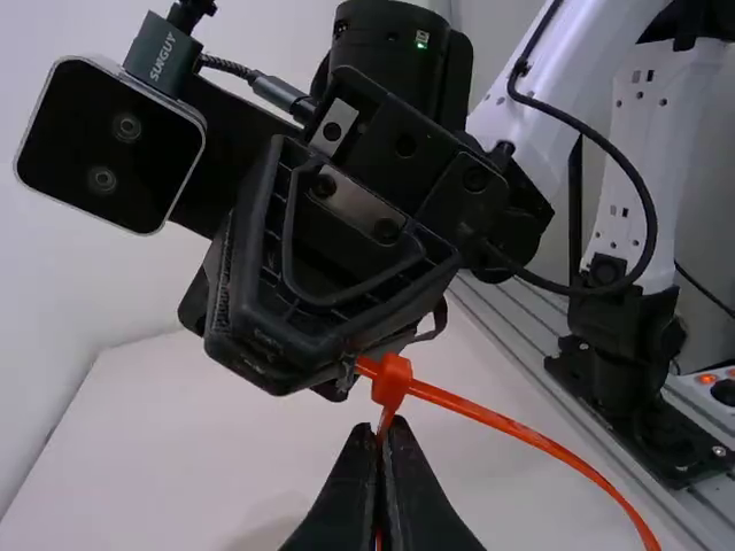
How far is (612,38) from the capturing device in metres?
0.276

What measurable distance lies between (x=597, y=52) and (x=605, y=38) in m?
0.010

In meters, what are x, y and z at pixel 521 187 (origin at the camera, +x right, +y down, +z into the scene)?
(0.083, -0.053, 0.257)

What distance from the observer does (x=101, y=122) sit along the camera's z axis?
0.434 ft

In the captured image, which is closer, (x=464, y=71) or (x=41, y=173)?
(x=41, y=173)

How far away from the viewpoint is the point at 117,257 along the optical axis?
2.710 feet

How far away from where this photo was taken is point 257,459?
0.544 m

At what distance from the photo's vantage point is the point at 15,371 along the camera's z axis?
2.121ft

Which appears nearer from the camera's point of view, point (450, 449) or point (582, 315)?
point (582, 315)

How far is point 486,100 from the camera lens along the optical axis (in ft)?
0.948

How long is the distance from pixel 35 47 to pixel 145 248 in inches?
13.62

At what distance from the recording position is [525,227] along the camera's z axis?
246mm

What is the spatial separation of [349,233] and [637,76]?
13.28 inches

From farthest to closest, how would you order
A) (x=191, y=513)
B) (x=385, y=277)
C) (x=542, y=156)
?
(x=191, y=513) → (x=542, y=156) → (x=385, y=277)

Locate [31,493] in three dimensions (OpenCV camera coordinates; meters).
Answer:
(-0.434, 0.267, 0.558)

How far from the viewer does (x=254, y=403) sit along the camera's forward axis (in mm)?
643

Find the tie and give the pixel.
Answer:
(484, 413)

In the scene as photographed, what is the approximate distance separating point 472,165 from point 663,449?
0.406 meters
